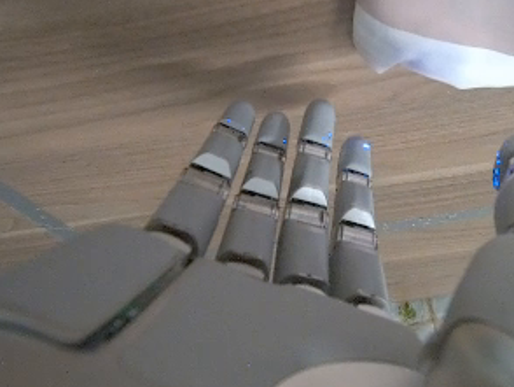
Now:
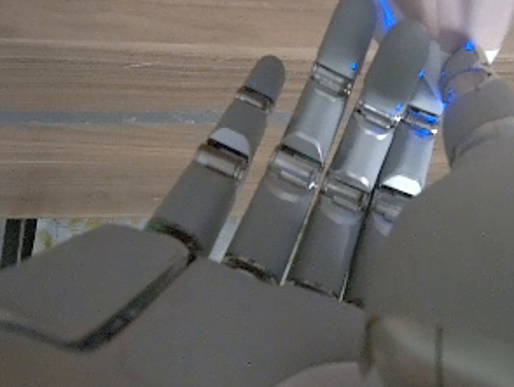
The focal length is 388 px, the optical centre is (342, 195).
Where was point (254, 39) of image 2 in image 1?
[395, 167]
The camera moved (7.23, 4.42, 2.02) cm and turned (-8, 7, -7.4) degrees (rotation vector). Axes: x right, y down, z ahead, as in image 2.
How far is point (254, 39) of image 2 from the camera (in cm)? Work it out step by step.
In image 1: (395, 167)
Lens distortion: small, but non-square pixels can throw off triangulation
Estimated depth ≈ 27.8 cm
